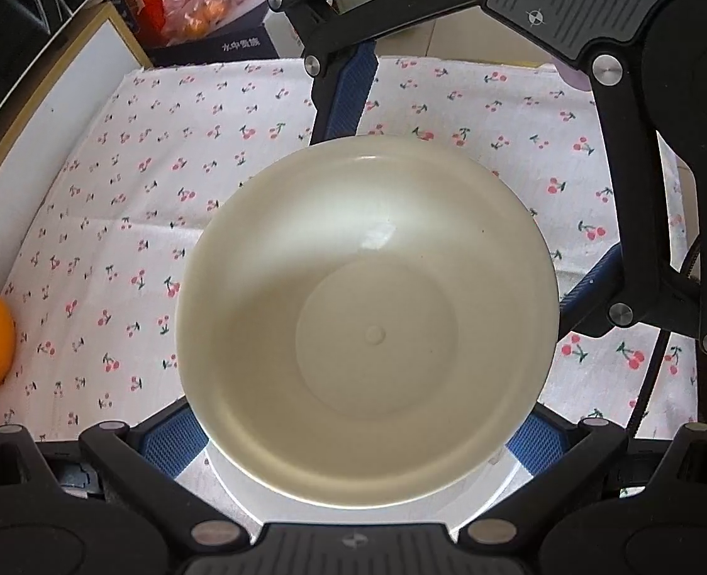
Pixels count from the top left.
> Compare the depth of the cherry-print cloth seen at x=156, y=212 and the spot at x=452, y=238. Which is farther?
cherry-print cloth seen at x=156, y=212
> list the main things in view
cream bowl, printed cloth, black and blue gripper fingers, box, orange round object at left edge
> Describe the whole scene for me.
A wrist or gripper camera looks down into an empty cream bowl, with black gripper fingers with blue pads around it. The bowl sits over a white cloth printed with small red cherries, with a white round item partly visible beneath it. A dark box and a bag of orange items are at the top left.
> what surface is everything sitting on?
a surface covered with a white cherry-print cloth
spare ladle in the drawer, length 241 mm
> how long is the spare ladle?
241 mm
